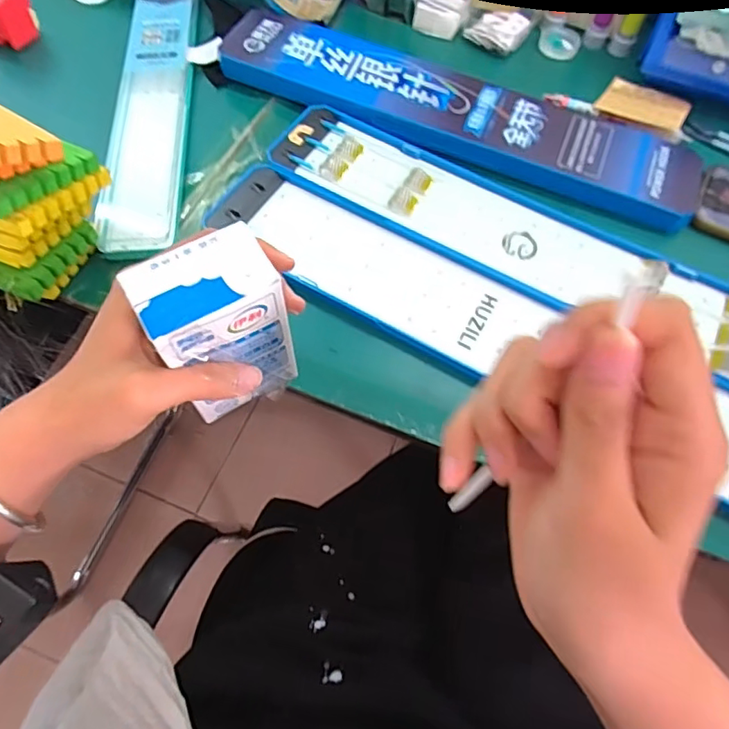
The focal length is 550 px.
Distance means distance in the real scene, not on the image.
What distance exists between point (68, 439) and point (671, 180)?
506 mm

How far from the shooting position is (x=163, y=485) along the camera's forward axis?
3.595 ft

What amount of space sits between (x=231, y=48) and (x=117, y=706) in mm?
560

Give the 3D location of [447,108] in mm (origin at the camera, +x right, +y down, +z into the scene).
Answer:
(76, -235, 501)

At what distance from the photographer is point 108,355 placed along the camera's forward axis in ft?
0.883

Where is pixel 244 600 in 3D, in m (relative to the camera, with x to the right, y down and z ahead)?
(-0.109, 0.216, 0.499)

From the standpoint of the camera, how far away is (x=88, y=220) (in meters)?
0.400

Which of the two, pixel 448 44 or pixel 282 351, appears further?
pixel 448 44

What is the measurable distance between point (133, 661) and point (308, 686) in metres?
0.129

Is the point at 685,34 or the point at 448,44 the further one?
the point at 448,44

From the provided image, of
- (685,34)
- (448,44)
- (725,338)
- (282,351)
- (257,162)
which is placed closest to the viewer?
(282,351)

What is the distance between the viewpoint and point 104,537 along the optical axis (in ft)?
3.386

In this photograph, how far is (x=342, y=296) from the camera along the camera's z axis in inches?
16.31

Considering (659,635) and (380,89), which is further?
(380,89)

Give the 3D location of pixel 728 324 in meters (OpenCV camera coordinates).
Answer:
(0.281, -0.031, 0.421)

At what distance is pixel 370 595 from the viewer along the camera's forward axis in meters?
0.453

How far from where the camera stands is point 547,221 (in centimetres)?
47.1

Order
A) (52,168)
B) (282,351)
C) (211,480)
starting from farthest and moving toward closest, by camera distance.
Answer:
(211,480), (52,168), (282,351)

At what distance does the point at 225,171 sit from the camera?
47.0 cm

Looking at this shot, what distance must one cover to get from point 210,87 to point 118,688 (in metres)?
0.521

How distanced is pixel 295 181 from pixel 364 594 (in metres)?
0.351

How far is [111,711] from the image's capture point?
374 mm

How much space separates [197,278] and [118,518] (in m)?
0.956
